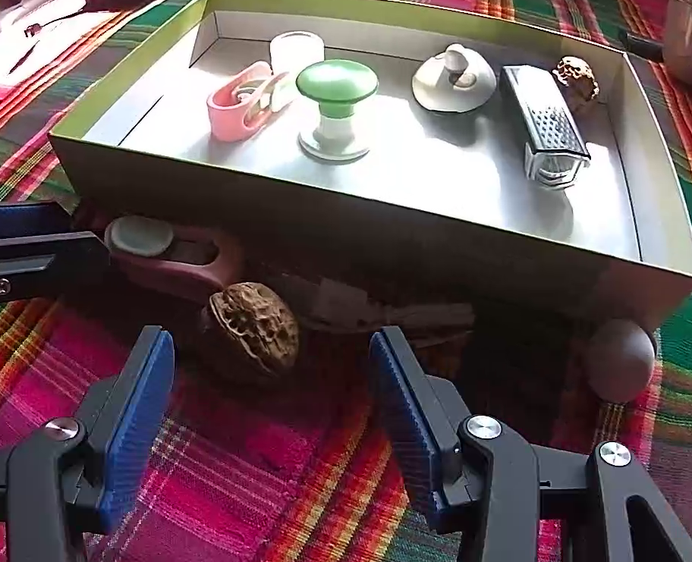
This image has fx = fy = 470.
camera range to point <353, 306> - 14 cm.
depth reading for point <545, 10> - 30 cm.
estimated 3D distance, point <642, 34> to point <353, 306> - 37 cm.
